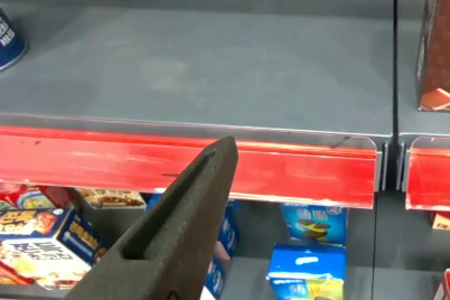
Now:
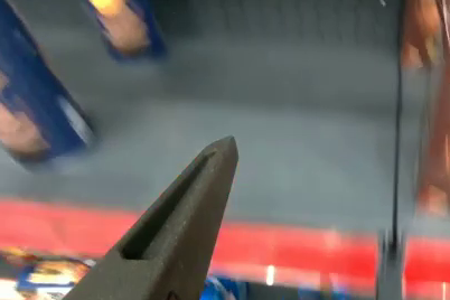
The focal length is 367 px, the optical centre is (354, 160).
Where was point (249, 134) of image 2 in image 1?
[214, 39]
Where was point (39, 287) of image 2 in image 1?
[4, 238]
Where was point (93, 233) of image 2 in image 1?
[22, 155]
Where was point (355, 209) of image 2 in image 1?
[345, 115]
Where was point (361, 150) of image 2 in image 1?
[350, 52]
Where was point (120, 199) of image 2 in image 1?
[53, 114]
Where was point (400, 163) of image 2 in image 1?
[398, 64]
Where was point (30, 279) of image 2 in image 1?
out of view
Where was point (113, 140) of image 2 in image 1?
[47, 51]
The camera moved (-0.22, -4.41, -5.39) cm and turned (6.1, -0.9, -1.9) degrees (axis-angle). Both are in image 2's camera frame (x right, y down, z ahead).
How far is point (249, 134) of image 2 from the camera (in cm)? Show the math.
In image 1: (214, 39)
Lens distortion: small
With the camera's turn undone = (214, 39) rotated by (-6.1, 0.9, 1.9) degrees = (228, 77)
Disparity in y = 77 − 134 = -57 px
Pixels from centre = 77 − 160 = -83 px
Depth = (focal length × move down − pixels from centre × move ahead) / disparity = (367 × (-4.41) − (-83) × (-5.39)) / (-57) = (-1618.47 − 447.37) / (-57) = -2065.84 / (-57) = 36.2 cm
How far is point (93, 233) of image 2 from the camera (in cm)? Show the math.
In image 1: (22, 155)
Lens distortion: small
With the camera's turn undone = (22, 155) rotated by (-6.1, 0.9, 1.9) degrees = (31, 183)
Disparity in x = 31 − 93 = -62 px
Pixels from centre = 31 − 354 = -323 px
Depth = (focal length × move right − pixels from centre × move ahead) / disparity = (367 × (-0.22) − (-323) × (-5.39)) / (-62) = (-80.74 − 1740.97) / (-62) = -1821.71 / (-62) = 29.4 cm
